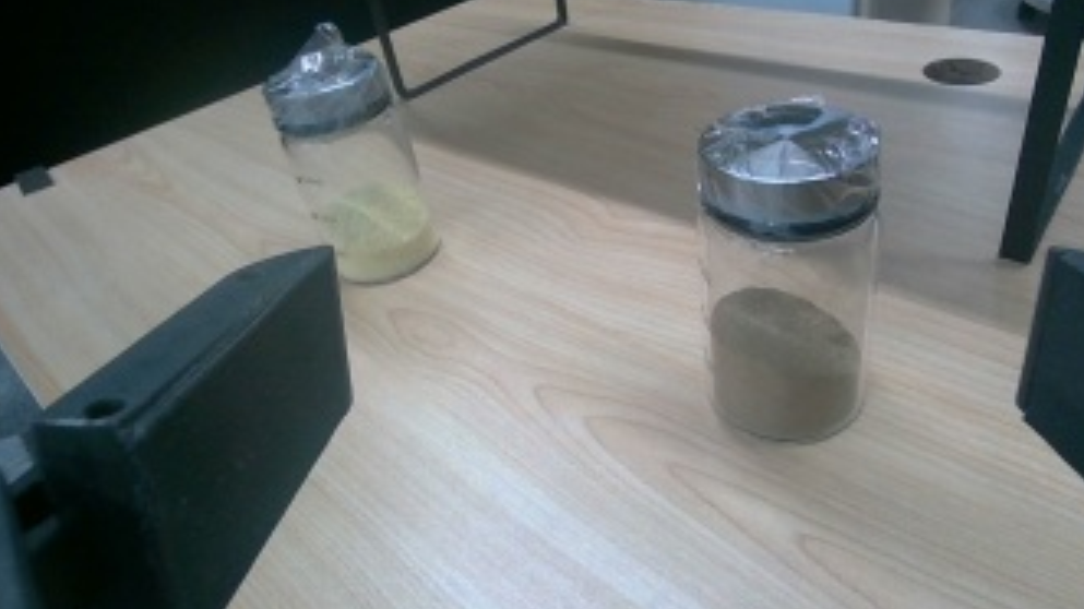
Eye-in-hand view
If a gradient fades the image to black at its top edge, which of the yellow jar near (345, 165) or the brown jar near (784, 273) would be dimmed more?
The yellow jar.
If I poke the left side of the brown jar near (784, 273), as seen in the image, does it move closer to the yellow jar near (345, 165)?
No.
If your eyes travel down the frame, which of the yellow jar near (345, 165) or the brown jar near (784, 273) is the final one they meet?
The brown jar.
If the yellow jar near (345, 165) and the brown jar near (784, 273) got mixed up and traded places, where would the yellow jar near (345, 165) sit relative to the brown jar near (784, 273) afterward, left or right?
Right.
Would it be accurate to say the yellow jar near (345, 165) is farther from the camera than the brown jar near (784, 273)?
Yes.
